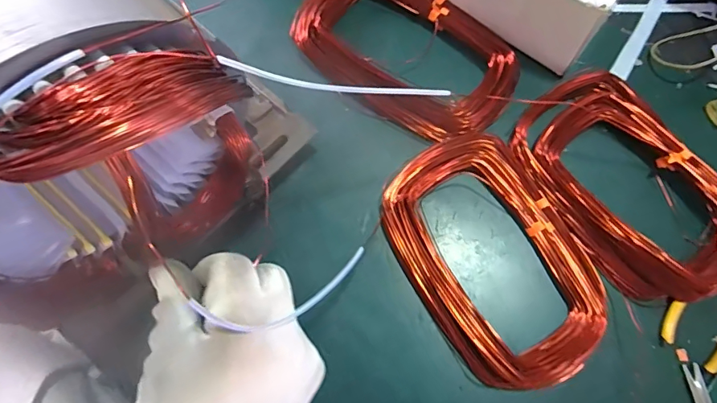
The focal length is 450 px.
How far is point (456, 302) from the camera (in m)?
0.312
